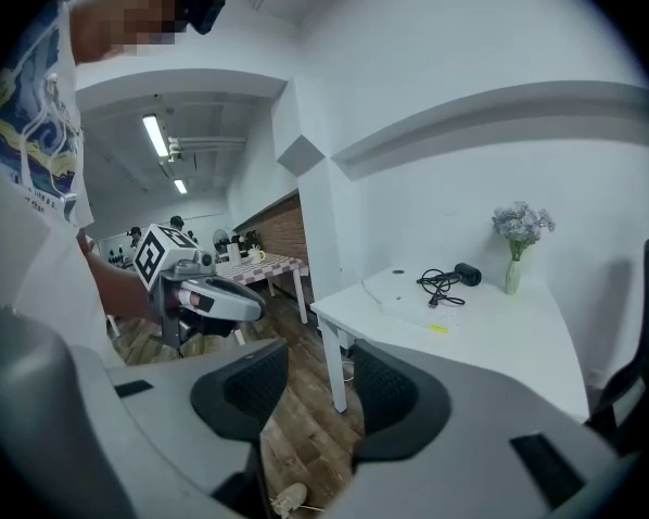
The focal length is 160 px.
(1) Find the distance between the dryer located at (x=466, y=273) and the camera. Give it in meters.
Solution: Depth: 0.580 m.
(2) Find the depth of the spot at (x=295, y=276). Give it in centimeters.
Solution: I'd say 175.2 cm.
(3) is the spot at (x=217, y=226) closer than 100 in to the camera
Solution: No.
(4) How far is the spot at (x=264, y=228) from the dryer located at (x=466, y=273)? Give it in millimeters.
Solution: 3068 mm or so.
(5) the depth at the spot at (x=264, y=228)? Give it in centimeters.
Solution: 300.3 cm.
